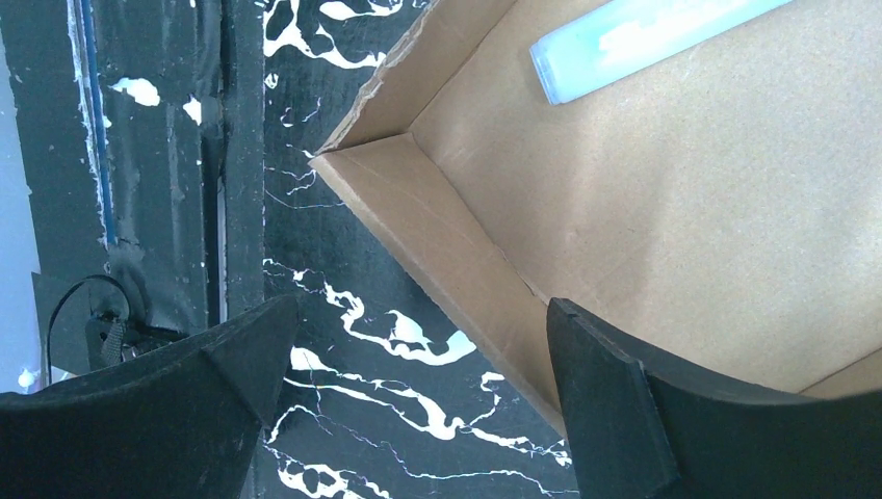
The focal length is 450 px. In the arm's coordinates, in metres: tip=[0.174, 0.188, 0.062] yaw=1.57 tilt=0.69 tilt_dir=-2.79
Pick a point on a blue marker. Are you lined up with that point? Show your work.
Blue marker: at (634, 31)
Where the gripper would land if lowered straight down: (453, 269)
Offset right in the image ≈ 0.063 m
Offset up in the image ≈ 0.087 m
Image right, in the arm's axes = (cos(yaw), sin(yaw)) = (cos(1.57), sin(1.57)) = (0.001, 1.000)
Image up, in the arm's axes = (-sin(yaw), cos(yaw)) = (-1.000, 0.001)
Move = offset right * image right + offset up * image up = 0.063 * (0.001, 1.000) + 0.087 * (-1.000, 0.001) = (-0.087, 0.063) m
Goal = tip + move = (0.174, 0.188) + (-0.087, 0.063) = (0.087, 0.251) m
Length of the move = sqrt((-0.087)^2 + 0.063^2) = 0.107 m
Lined up (within 0.02 m)? 0.107 >= 0.02, so no
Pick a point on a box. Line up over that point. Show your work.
Box: at (669, 202)
Where the gripper would land if lowered straight down: (453, 269)
Offset right in the image ≈ 0.082 m
Offset up in the image ≈ 0.033 m
Image right, in the arm's axes = (cos(yaw), sin(yaw)) = (cos(1.57), sin(1.57)) = (0.001, 1.000)
Image up, in the arm's axes = (-sin(yaw), cos(yaw)) = (-1.000, 0.001)
Move = offset right * image right + offset up * image up = 0.082 * (0.001, 1.000) + 0.033 * (-1.000, 0.001) = (-0.033, 0.082) m
Goal = tip + move = (0.174, 0.188) + (-0.033, 0.082) = (0.141, 0.270) m
Length of the move = sqrt((-0.033)^2 + 0.082^2) = 0.088 m
Already lined up (within 0.02 m)? 0.088 >= 0.02, so no
